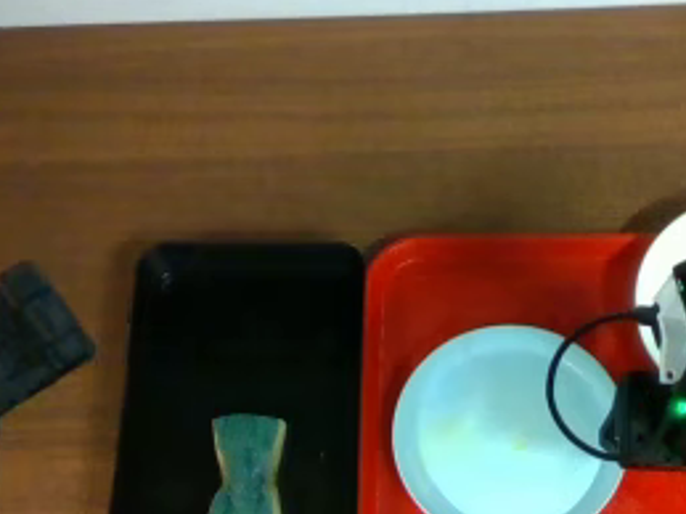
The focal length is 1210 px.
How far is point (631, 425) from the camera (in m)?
0.822
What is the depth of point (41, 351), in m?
0.684
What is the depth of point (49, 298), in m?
0.700
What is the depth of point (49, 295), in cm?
69.9
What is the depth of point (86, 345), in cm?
70.9
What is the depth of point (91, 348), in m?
0.710
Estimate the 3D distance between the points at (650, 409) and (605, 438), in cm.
8.9
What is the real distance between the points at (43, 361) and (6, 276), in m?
0.057
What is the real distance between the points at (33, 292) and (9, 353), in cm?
4.3
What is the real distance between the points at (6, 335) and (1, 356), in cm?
1.2
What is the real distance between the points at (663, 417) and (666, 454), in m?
0.026
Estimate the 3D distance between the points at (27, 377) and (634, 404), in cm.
38.9
